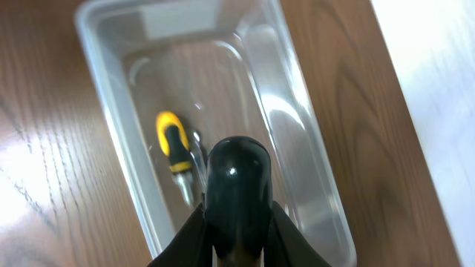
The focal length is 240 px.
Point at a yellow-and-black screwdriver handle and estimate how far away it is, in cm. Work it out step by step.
Location: (171, 130)
Opposite edges: (164, 111), (182, 171)
Size in pixels = √((182 - 164)² + (171 - 111)²) = 63 px
Real size ≈ 7.3 cm
Depth = focal length × real size / size in pixels = 240 × 7.3 / 63 = 27.8 cm
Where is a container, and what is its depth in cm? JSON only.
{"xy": [191, 58], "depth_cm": 31.6}
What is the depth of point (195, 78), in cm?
31.5
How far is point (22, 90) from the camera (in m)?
0.27
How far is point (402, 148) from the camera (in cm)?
39.5
